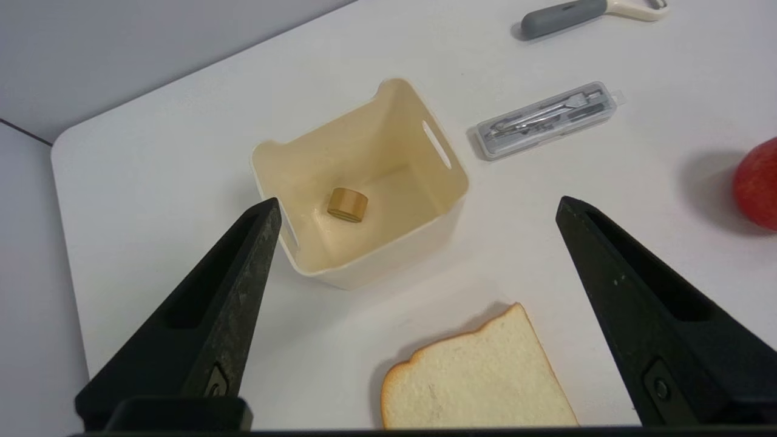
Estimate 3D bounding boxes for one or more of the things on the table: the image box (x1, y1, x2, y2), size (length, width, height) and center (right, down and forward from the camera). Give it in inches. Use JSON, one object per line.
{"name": "beige plastic bin", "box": [252, 79, 469, 290], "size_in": [4.9, 4.1, 4.5], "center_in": [-0.5, -0.4, 12.0]}

